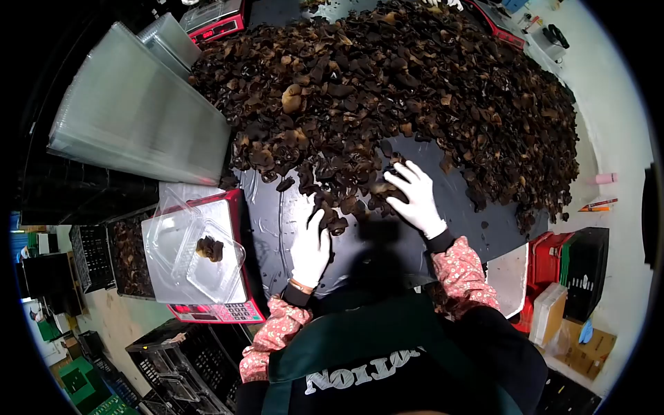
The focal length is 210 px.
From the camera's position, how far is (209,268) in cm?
38.2

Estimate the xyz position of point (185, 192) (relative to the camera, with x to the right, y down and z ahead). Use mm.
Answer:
(-426, -68, 488)

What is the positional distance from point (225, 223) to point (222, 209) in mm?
30

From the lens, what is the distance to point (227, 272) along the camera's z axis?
1.260 ft

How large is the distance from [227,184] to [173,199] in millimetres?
146

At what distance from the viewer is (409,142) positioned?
507 millimetres

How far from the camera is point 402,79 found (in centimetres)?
39.5

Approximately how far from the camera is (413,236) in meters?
0.504

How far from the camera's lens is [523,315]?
0.866m

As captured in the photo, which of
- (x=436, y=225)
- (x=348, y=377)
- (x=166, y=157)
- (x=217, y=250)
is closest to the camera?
(x=348, y=377)

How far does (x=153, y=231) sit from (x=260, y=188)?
30.3 centimetres

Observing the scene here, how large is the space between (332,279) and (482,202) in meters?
0.455

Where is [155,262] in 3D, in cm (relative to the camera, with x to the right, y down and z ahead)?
(-43.8, 11.1, 36.4)

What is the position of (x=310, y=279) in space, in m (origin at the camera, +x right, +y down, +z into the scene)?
(-0.051, 0.126, 0.412)

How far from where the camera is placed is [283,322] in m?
0.357

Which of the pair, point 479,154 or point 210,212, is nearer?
point 210,212

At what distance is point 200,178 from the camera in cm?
40.1

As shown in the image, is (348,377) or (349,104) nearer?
(348,377)

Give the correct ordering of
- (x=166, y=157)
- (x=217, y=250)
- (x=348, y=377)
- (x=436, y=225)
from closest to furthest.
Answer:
1. (x=348, y=377)
2. (x=166, y=157)
3. (x=217, y=250)
4. (x=436, y=225)

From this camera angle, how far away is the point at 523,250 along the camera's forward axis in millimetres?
679

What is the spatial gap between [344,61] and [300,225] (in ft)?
1.157

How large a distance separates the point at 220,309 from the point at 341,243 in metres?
0.350

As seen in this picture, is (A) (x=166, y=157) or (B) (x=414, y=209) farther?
(B) (x=414, y=209)
